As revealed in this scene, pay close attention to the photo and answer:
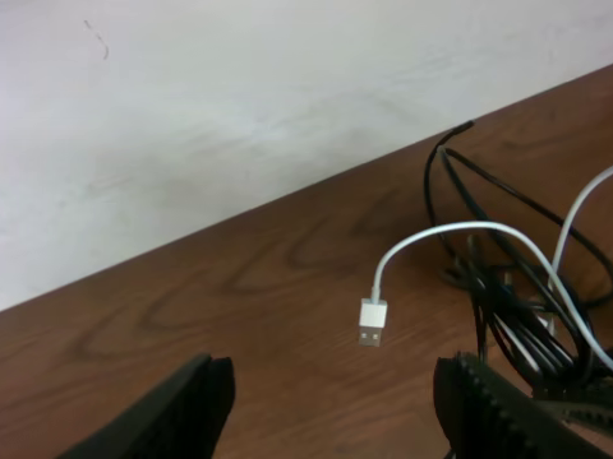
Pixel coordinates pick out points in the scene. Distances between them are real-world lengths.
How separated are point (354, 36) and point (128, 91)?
0.246m

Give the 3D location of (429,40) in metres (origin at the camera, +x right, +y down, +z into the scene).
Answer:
(0.158, -0.242, 0.518)

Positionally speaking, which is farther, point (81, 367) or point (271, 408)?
point (81, 367)

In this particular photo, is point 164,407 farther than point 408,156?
No

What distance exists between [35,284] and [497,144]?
714 mm

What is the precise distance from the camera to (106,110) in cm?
41.1

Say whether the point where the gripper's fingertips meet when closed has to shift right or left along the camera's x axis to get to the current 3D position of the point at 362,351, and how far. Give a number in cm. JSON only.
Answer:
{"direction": "right", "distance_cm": 6.4}

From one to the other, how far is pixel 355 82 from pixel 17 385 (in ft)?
1.822

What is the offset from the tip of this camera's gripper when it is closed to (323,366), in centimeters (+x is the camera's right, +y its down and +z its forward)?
(1.6, 13.4, 41.0)

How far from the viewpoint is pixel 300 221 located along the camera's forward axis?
0.617 metres

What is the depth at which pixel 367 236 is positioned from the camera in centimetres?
59.6

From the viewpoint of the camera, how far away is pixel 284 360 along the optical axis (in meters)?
0.513

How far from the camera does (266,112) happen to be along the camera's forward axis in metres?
0.498

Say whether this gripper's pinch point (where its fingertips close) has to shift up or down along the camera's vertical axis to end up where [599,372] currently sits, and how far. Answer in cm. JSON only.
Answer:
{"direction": "down", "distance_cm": 4.0}

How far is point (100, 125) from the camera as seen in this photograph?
42.1 cm

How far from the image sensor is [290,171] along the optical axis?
605 mm

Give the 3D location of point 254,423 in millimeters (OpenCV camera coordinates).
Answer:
(-58, 223, 478)

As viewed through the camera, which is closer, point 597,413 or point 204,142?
point 597,413

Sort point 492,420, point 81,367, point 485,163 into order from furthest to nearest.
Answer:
1. point 485,163
2. point 81,367
3. point 492,420

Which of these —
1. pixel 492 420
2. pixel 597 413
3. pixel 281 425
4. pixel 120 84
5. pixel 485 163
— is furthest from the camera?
pixel 485 163

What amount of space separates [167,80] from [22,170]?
0.168m

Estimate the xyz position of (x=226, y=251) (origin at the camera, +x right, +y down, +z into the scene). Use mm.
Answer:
(-112, 32, 599)

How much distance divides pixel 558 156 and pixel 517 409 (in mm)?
718

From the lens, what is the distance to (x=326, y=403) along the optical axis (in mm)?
483

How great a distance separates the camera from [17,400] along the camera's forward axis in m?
0.511

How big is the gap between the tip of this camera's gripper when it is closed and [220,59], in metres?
0.393

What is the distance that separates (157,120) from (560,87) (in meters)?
0.709
